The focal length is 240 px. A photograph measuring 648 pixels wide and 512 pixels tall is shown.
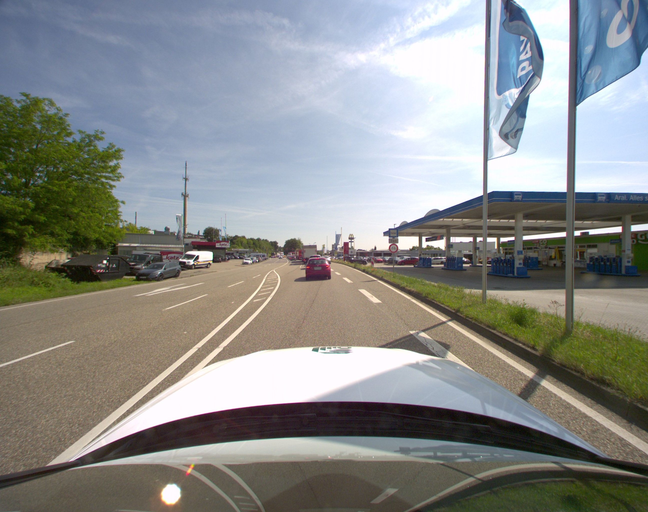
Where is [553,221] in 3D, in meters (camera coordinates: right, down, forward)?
(23.51, -3.42, 25.29)

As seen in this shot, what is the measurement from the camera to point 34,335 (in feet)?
18.1

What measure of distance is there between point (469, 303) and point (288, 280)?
12.0m

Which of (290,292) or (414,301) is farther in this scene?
(290,292)

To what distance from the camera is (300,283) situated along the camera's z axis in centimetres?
1416

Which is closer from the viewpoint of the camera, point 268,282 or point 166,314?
point 166,314

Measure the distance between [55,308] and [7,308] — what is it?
2.20m

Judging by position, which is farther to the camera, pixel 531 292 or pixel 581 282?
pixel 581 282

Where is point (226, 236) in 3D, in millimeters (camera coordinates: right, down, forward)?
(-26126, -4508, 62010)

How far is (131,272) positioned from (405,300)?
2580 cm

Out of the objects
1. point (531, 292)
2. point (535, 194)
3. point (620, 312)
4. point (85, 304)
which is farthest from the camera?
point (535, 194)

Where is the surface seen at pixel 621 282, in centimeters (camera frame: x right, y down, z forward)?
(1774, 169, 1466)

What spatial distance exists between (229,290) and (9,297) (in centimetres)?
914

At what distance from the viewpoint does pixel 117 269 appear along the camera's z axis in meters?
19.1

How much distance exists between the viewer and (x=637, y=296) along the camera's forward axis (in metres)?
10.3

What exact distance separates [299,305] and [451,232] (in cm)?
3304

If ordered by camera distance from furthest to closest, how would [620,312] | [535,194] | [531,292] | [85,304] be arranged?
1. [535,194]
2. [531,292]
3. [85,304]
4. [620,312]

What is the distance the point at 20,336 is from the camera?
5.47 m

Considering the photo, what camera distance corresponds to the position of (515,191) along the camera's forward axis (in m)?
15.1

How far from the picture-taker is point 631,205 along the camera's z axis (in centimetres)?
1650

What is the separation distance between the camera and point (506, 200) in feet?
49.6

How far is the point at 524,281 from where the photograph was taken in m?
15.7

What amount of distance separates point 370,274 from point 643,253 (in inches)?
1090
